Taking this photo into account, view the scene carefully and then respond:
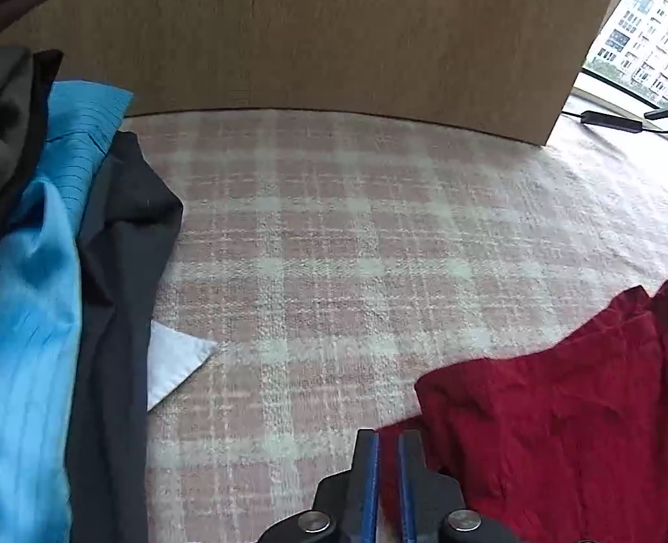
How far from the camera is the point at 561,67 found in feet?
0.779

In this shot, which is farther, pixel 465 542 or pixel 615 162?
pixel 615 162

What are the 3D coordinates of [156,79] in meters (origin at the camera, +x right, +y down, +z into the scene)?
(-0.116, -0.126, 0.221)

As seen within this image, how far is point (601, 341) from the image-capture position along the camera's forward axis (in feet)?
0.567

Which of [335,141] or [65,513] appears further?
[335,141]

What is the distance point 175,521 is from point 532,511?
0.466 ft

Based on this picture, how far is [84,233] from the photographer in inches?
5.11

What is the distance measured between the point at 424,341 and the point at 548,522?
0.099 meters

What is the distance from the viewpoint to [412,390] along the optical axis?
0.162 metres

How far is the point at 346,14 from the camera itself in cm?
21.0

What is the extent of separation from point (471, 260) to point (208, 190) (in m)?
0.145

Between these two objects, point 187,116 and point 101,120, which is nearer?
point 101,120

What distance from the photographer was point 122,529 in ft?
0.318

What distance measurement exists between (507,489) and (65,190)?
0.205 m

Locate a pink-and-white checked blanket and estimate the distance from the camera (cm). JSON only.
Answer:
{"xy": [396, 258], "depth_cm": 19.9}

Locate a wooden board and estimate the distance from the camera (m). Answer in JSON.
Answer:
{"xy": [330, 2], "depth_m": 0.203}

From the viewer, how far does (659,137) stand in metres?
0.408

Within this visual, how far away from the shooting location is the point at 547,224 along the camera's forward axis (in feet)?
0.776

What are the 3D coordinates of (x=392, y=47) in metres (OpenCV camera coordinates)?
(0.032, -0.145, 0.228)
